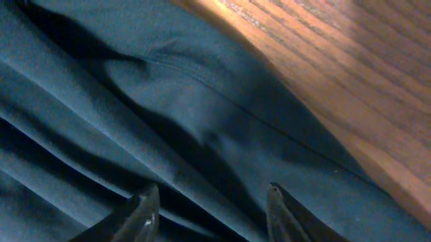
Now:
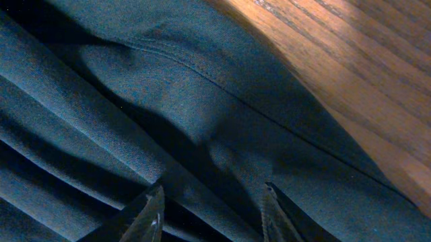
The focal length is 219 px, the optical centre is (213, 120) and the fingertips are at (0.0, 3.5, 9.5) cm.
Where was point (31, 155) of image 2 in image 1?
[58, 154]
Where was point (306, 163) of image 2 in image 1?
[297, 160]
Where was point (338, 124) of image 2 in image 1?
[324, 128]
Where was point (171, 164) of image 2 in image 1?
[178, 161]
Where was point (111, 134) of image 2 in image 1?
[130, 135]
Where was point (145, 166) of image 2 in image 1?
[158, 163]
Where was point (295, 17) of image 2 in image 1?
[286, 37]
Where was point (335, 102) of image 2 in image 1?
[321, 108]
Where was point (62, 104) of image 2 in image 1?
[89, 110]
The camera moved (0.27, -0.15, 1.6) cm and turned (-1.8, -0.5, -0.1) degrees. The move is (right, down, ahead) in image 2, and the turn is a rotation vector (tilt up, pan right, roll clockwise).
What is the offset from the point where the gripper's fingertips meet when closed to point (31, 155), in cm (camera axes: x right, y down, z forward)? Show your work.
Same point in image 1: (58, 154)
Lens distortion: small
Without the rotation = (58, 154) rotated by (1.8, 0.5, 0.1) degrees = (61, 147)
Disparity in x = 61 - 31 = 30 px
Pixels from centre = 61 - 213 = -152 px
Depth = (focal length · move right - pixels from centre · move ahead) / disparity = (219 · 0.27 - (-152) · 1.6) / 30 = (59.13 - (-243.2)) / 30 = 302.33 / 30 = 10.1 cm
Right of the camera = (x - centre x) · depth / focal length = (31 - 213) · 10.1 / 219 = -8.4 cm
Down from the camera = (y - centre y) · depth / focal length = (155 - 120) · 10.1 / 219 = 1.6 cm
Offset = (right, down, depth) - fingertips = (-8.4, 1.6, 10.1) - (0.0, 3.5, 9.5) = (-8.4, -1.9, 0.6) cm
Between the fingers? no
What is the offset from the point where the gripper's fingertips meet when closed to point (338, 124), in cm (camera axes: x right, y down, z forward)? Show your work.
Same point in image 1: (324, 128)
Lens distortion: small
Without the rotation = (324, 128) rotated by (1.8, 0.5, 0.1) degrees = (326, 121)
Disparity in x = 326 - 338 = -12 px
Pixels from centre = 326 - 213 = 113 px
Depth = (focal length · move right - pixels from centre · move ahead) / disparity = (219 · 0.27 - 113 · 1.6) / (-12) = (59.13 - 180.8) / (-12) = -121.67 / (-12) = 10.1 cm
Right of the camera = (x - centre x) · depth / focal length = (338 - 213) · 10.1 / 219 = 5.8 cm
Down from the camera = (y - centre y) · depth / focal length = (124 - 120) · 10.1 / 219 = 0.2 cm
Offset = (right, down, depth) - fingertips = (5.8, 0.2, 10.1) - (0.0, 3.5, 9.5) = (5.8, -3.3, 0.6) cm
Between the fingers? no
